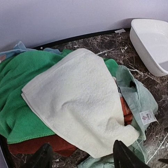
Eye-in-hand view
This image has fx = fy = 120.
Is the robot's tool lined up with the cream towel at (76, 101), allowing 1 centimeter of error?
No
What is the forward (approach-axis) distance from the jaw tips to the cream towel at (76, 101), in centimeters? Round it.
Something like 11 centimeters.
